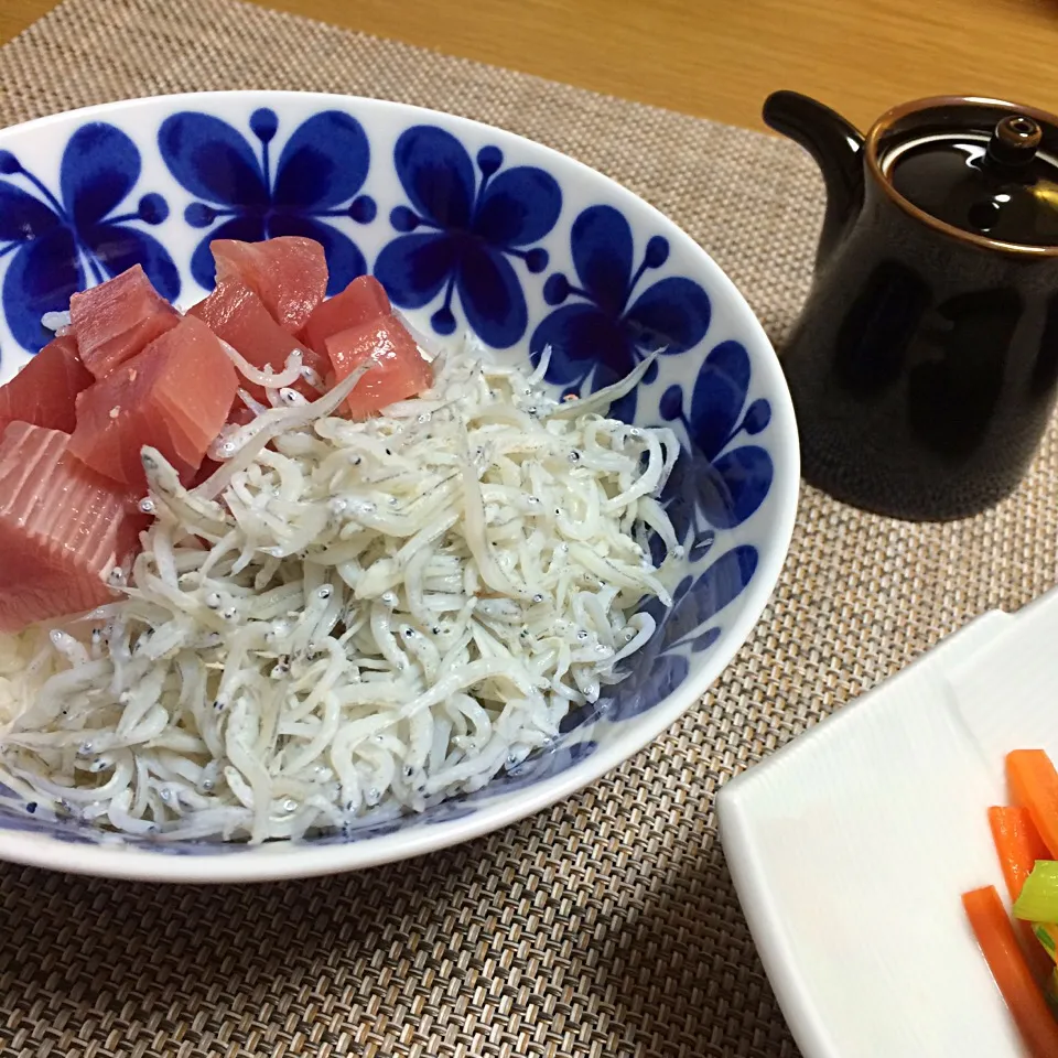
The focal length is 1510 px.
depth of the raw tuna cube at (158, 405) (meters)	0.272
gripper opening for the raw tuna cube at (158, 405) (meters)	0.022
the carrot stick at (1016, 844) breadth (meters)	0.009
